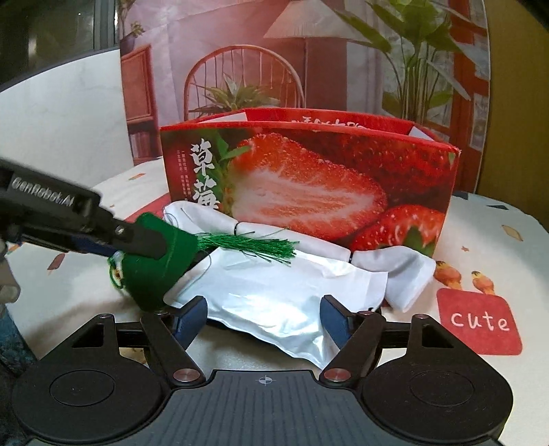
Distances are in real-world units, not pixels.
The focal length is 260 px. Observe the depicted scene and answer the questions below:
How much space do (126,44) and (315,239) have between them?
42.06 inches

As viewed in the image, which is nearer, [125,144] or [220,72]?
[220,72]

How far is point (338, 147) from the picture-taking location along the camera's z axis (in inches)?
7.80

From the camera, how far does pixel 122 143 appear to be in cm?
104.7

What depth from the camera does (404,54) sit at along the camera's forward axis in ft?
1.42

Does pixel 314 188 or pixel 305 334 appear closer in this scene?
pixel 305 334

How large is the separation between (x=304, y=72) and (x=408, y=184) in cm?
54.7

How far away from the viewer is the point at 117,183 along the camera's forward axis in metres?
0.51

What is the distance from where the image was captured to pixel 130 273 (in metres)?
0.17

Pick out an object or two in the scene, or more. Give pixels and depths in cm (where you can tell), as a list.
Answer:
- white satin cloth (285, 292)
- open red strawberry box (309, 185): 22.7 cm

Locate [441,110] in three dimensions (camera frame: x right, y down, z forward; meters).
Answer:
(0.441, -0.322, 0.463)

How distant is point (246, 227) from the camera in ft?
0.86

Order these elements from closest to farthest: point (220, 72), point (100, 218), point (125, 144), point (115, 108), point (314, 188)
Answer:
point (100, 218) → point (314, 188) → point (220, 72) → point (115, 108) → point (125, 144)

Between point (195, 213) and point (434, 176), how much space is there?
0.24 metres

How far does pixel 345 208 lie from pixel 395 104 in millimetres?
499

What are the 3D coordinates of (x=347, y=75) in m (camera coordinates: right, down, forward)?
(0.212, -0.417, 0.531)

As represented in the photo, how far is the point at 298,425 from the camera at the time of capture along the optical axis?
0.135ft

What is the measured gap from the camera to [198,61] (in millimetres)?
650
